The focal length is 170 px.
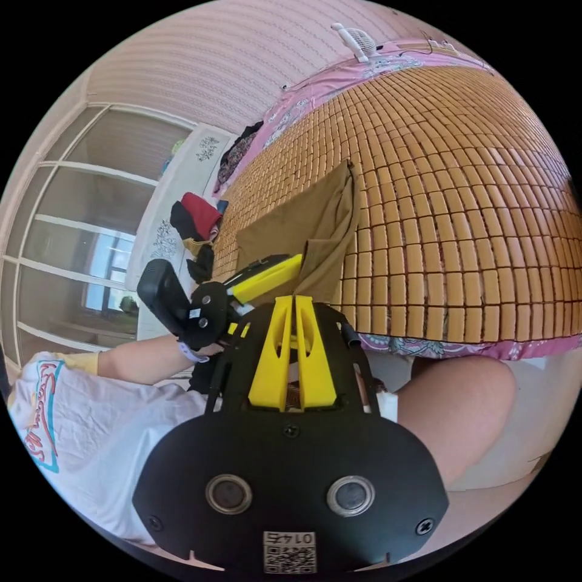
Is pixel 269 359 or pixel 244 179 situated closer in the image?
pixel 269 359

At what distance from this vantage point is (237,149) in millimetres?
885

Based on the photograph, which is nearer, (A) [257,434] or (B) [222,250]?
(A) [257,434]

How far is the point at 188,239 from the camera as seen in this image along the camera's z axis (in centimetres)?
76.7

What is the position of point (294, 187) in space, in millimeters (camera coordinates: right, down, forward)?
(4, -277, 380)

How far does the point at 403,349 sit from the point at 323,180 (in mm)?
319

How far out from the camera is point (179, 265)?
3.530ft

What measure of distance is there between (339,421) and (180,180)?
1675 millimetres

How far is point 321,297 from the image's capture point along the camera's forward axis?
0.256m

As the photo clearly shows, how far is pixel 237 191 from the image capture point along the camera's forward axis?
28.72 inches

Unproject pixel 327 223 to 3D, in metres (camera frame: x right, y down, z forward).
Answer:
(0.059, -0.125, 0.270)

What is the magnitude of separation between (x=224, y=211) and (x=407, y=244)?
0.892 m

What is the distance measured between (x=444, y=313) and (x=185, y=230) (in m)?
1.040

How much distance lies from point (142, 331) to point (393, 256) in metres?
1.530

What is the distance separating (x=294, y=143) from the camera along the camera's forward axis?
0.432 m

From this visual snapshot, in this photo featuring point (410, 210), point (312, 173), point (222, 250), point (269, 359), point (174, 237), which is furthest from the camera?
point (174, 237)

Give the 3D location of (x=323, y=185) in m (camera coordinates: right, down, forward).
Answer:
(0.059, -0.215, 0.286)

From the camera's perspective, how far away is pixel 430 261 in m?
0.157

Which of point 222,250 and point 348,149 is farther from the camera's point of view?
point 222,250

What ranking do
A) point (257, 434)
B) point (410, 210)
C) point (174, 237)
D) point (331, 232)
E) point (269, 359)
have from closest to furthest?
point (257, 434) → point (269, 359) → point (410, 210) → point (331, 232) → point (174, 237)

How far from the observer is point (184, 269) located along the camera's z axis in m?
1.101

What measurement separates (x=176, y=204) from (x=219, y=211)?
262mm

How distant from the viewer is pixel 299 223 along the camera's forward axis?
33.1cm
